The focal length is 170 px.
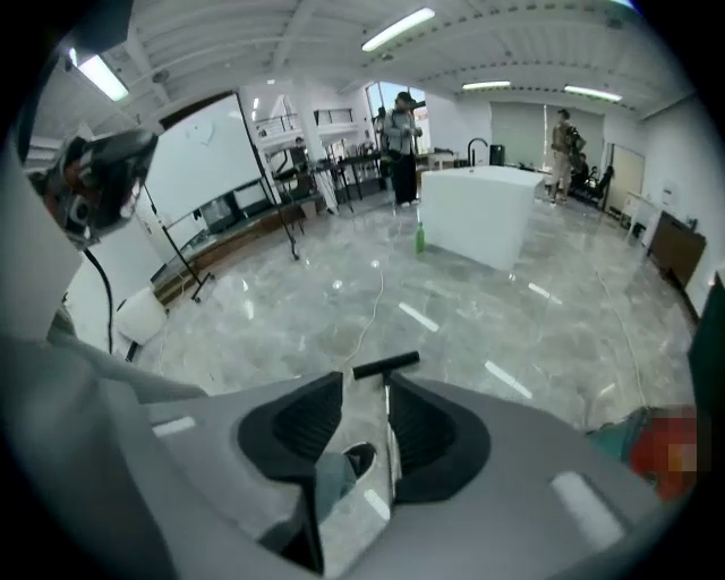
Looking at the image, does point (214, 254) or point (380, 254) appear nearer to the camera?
point (380, 254)

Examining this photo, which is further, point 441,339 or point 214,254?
point 214,254

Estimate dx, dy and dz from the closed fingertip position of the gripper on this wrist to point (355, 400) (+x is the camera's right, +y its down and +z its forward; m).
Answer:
(-0.028, 0.356, 0.458)

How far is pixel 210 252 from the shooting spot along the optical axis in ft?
7.094

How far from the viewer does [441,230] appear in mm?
1165

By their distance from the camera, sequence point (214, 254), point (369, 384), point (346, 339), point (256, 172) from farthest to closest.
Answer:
1. point (214, 254)
2. point (256, 172)
3. point (346, 339)
4. point (369, 384)

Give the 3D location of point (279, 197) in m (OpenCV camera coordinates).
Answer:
(-1.517, -1.635, 2.640)

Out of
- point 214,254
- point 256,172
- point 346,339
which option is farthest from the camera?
point 214,254

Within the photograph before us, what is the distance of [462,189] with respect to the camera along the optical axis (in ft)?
2.820

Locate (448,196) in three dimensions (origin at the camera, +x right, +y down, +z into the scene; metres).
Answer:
(0.543, -0.606, 0.967)

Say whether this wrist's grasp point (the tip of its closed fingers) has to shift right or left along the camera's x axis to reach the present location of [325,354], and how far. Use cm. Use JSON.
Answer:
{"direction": "left", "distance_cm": 17.0}

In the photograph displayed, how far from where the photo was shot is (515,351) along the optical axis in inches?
21.80

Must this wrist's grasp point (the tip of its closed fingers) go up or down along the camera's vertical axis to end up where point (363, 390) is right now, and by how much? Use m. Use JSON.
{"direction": "down", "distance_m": 0.328}

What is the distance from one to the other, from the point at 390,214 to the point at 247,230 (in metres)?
2.227

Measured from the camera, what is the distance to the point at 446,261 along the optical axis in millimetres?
1110

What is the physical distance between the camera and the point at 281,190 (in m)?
2.646

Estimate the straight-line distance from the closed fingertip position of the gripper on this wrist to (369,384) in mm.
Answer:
587

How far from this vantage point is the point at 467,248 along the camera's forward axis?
3.503 ft

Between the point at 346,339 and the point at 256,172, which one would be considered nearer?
the point at 346,339

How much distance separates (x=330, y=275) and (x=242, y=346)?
0.734 metres

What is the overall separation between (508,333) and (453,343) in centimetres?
27.2

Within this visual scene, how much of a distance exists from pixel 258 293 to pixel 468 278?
1.502m

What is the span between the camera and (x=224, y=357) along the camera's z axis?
2.592ft

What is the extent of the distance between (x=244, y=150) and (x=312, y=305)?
58.13 inches

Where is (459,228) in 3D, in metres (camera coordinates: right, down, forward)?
(0.642, -0.416, 1.035)

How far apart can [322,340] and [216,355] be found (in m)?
0.704

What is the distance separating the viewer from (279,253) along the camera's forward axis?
1783 millimetres
